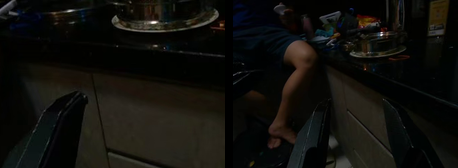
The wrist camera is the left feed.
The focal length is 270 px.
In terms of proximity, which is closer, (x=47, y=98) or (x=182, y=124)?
(x=182, y=124)

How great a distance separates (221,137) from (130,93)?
6.28 inches

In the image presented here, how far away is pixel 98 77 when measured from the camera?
47.6 centimetres

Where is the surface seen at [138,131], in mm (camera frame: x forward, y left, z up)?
(486, -48, -85)

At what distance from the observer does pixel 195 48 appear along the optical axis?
344mm

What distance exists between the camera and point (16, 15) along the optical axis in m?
0.655

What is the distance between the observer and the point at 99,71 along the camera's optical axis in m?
0.468

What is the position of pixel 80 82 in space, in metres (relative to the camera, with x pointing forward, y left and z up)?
(0.509, 0.058, 0.003)

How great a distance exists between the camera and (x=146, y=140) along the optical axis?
1.592ft

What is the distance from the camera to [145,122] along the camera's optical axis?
0.466 meters

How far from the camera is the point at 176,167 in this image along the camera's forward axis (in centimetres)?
47.8

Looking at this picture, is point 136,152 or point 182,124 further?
point 136,152

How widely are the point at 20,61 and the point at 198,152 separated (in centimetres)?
38.2

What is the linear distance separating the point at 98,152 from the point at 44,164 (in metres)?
0.528

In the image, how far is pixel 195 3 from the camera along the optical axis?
0.414 meters

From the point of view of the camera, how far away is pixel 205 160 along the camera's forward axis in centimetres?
43.2

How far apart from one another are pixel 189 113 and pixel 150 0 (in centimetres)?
18.4

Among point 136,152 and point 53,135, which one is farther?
point 136,152

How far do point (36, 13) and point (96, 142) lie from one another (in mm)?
320

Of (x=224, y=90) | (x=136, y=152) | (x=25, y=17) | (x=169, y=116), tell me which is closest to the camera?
(x=224, y=90)

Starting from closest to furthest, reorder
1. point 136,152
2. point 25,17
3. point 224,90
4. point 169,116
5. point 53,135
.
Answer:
point 53,135
point 224,90
point 169,116
point 136,152
point 25,17

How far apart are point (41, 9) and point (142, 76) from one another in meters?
0.358

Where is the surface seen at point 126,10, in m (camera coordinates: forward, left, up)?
(0.440, -0.023, 0.122)
